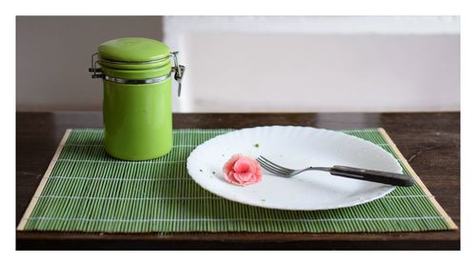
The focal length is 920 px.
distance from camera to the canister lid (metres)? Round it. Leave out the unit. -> 1.14
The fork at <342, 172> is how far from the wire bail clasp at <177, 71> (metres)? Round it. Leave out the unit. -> 0.26
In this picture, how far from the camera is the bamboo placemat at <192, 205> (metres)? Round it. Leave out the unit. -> 1.08
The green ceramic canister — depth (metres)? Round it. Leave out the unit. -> 1.15
